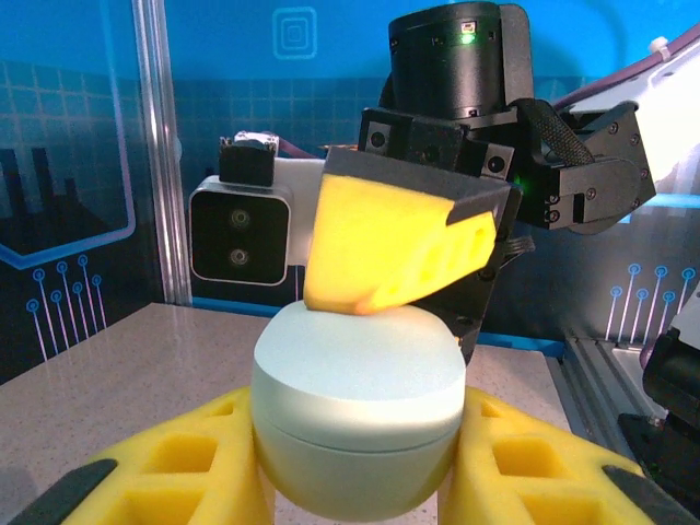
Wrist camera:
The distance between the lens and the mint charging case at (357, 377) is 7.0 centimetres.
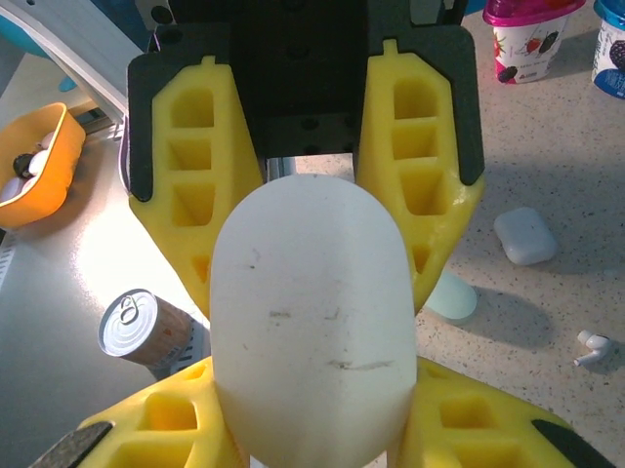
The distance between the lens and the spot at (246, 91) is 11.8 centimetres.
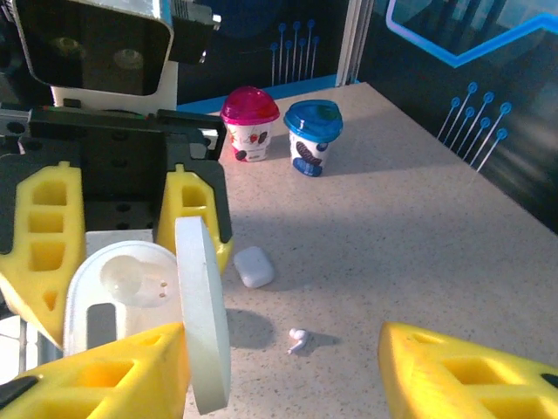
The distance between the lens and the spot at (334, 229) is 53.7 centimetres.
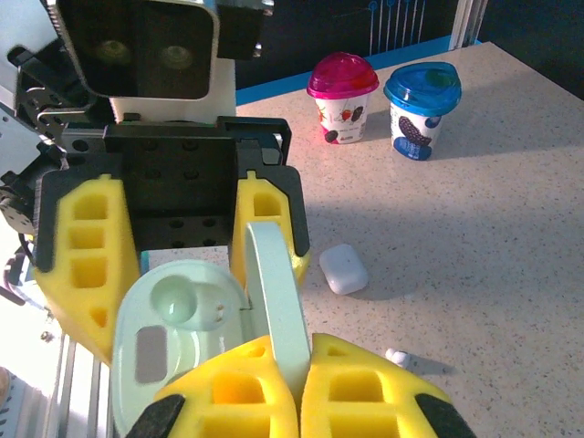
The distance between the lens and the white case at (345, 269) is 39.5 centimetres.
